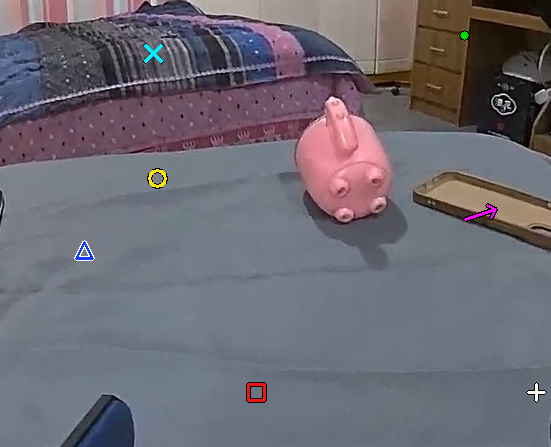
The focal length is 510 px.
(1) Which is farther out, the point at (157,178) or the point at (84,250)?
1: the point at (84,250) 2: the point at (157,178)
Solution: 2
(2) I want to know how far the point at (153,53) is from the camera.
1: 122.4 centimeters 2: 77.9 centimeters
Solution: 1
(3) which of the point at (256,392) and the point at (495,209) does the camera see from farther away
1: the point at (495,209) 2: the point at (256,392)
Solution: 1
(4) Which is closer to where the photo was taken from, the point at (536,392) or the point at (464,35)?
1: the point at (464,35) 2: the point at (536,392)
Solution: 2
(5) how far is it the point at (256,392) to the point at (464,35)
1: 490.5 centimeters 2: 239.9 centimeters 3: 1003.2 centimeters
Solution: 2
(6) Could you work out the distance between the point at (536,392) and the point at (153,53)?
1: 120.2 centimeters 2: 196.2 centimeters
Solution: 1
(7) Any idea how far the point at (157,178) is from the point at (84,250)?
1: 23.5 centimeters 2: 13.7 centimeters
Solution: 2
